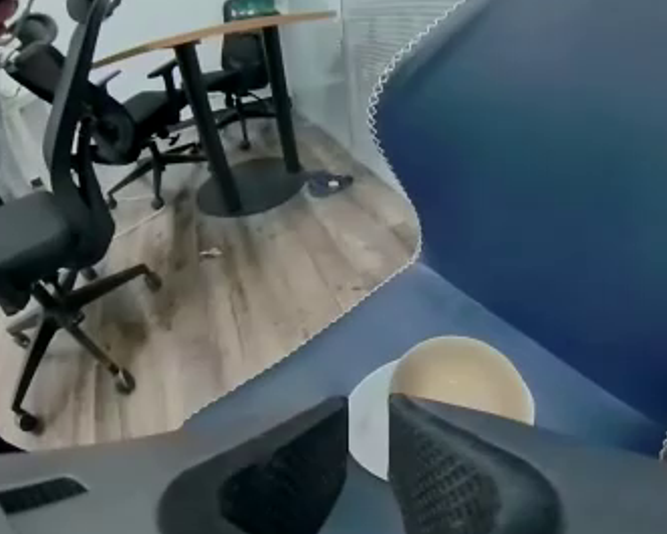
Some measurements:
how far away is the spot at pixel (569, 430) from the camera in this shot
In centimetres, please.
23.6 cm
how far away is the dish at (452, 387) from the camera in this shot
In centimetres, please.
27.9 cm
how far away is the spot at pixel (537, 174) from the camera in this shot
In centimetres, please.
22.0 cm
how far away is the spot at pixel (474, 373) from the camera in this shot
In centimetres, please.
27.2 cm
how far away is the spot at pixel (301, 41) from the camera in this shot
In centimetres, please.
175.6 cm
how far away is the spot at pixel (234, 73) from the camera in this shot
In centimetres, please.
176.8 cm
